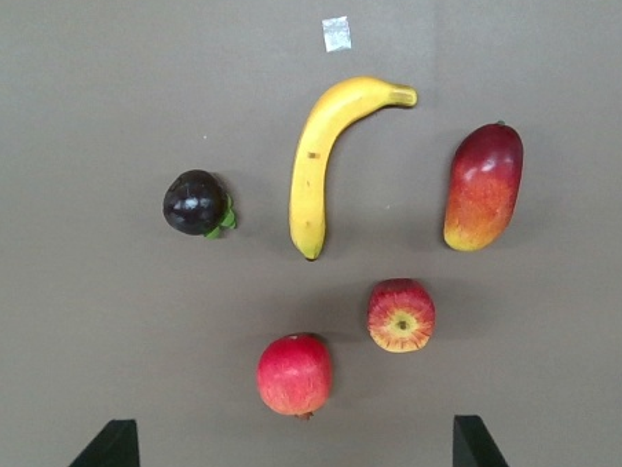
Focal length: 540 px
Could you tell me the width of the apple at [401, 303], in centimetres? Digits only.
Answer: 6.2
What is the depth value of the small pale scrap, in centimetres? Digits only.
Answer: 50.2
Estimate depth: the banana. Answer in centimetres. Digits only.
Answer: 48.6
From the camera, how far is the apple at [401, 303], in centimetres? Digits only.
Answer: 49.7
